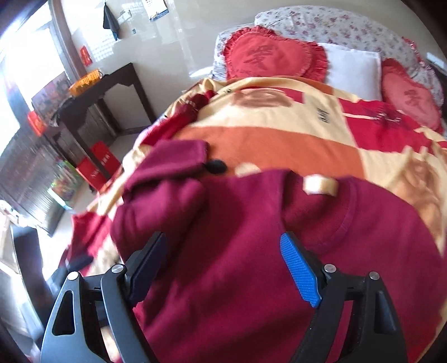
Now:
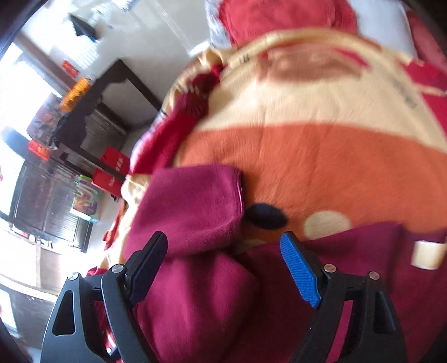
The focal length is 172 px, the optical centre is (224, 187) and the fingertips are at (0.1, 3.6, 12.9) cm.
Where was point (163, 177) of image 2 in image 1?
[165, 144]
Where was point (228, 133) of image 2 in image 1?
[206, 129]
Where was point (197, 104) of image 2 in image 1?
[191, 113]
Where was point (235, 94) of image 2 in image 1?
[215, 111]
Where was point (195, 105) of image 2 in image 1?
[189, 113]
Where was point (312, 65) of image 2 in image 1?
[263, 99]
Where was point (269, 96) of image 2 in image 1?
[233, 113]
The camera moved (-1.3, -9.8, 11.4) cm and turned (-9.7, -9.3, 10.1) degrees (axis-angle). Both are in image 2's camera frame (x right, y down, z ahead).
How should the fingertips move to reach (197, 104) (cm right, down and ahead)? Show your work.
Match in image 1: (191, 113)
Lens distortion: too large to triangulate
Estimated depth ≈ 21.1 cm
Right of the camera ≈ -3.6 cm
Down from the camera ≈ -11.2 cm
From the fingertips = (right, down, depth) - fingertips = (-3.6, -11.2, 21.1) - (0.1, 3.6, 12.9) = (-3.7, -14.8, 8.2) cm
Would the fingertips close on that exact spot? no
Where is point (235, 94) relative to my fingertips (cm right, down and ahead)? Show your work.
Match in image 1: (215, 111)
Lens distortion: large, but it mostly cancels out here
Without the rotation = (215, 111) rotated by (9.7, 9.3, -10.1) degrees = (226, 74)
Disparity in y = 74 - 94 = -20 px
Pixels from centre = 74 - 187 = -113 px
Depth = (focal length × move down - pixels from centre × move ahead) / disparity = (172 × (-9.8) - (-113) × 11.4) / (-20) = (-1685.6 - (-1288.2)) / (-20) = -397.4 / (-20) = 19.9 cm
Right of the camera ≈ 1.4 cm
Down from the camera ≈ -12.0 cm
From the fingertips = (right, down, depth) - fingertips = (1.4, -12.0, 19.9) - (0.1, 3.6, 12.9) = (1.3, -15.6, 7.0) cm
Would the fingertips close on that exact spot? no
